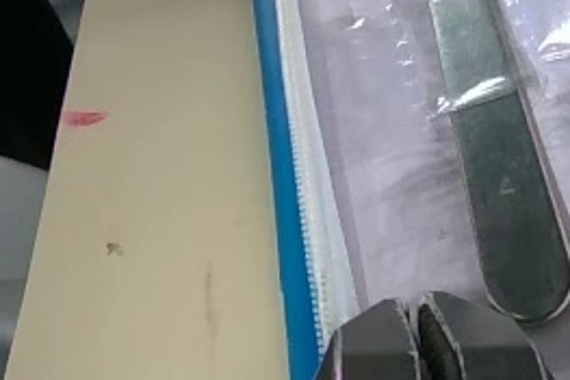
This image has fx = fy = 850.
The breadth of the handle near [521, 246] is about 0.4 inches.
